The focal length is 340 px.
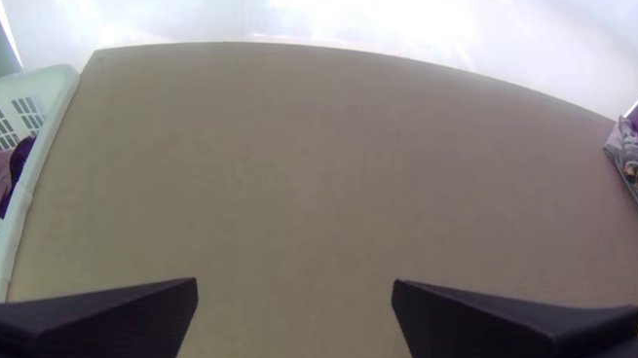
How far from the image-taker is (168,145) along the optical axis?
1.112 feet

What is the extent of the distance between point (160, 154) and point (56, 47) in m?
0.62

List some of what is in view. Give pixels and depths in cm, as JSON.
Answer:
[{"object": "laundry basket", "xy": [44, 143], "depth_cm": 30.3}]

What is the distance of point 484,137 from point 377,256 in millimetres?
249

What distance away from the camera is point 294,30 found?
662mm

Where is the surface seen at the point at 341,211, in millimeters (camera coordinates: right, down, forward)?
(22, 32, 326)

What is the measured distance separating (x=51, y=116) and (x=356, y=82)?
16.17 inches

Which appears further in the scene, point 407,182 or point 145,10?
point 145,10

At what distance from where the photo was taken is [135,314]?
66 millimetres

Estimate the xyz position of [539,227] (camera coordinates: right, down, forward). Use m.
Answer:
(0.281, 0.055, 0.358)

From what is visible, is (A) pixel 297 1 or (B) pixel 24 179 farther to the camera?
(A) pixel 297 1

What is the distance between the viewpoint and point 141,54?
1.381ft

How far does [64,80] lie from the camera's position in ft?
1.22

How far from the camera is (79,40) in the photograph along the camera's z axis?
0.59 m

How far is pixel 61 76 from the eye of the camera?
0.38 meters

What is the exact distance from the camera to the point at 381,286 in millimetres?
290

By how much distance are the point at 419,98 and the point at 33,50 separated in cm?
89.2

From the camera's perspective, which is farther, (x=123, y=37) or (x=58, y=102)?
(x=123, y=37)
